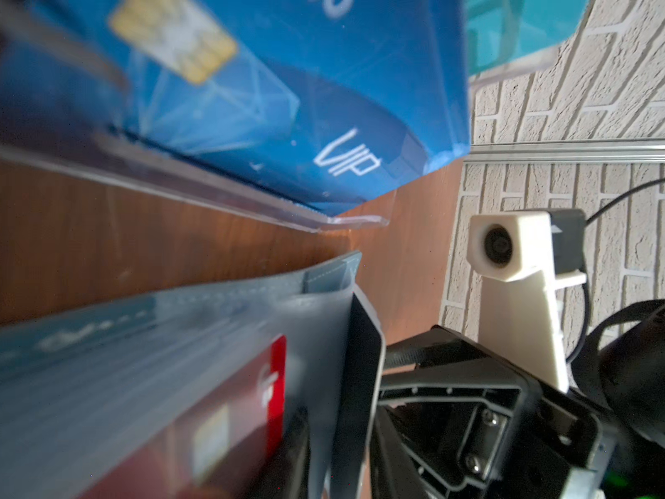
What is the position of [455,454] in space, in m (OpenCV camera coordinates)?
(0.057, 0.089, 0.125)

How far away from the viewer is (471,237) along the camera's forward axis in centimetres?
15.3

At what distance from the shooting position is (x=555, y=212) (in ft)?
0.43

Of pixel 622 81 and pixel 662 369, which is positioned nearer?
pixel 662 369

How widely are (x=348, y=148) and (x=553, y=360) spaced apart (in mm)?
143

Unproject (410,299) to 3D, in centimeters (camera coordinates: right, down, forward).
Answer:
(9.1, 5.5, 32.2)

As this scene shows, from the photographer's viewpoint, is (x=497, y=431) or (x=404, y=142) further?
(x=497, y=431)

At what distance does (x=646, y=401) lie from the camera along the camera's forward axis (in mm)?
138

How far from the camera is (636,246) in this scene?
0.55 meters

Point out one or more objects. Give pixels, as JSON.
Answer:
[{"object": "red credit card", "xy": [225, 427]}]

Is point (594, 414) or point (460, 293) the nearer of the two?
point (594, 414)

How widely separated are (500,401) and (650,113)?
70.8 cm

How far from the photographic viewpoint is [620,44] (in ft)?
1.36

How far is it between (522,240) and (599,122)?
2.176 feet

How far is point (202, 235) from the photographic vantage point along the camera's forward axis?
71 mm

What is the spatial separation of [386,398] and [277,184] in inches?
3.80

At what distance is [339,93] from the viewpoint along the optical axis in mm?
49

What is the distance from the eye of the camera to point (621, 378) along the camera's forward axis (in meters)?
0.15
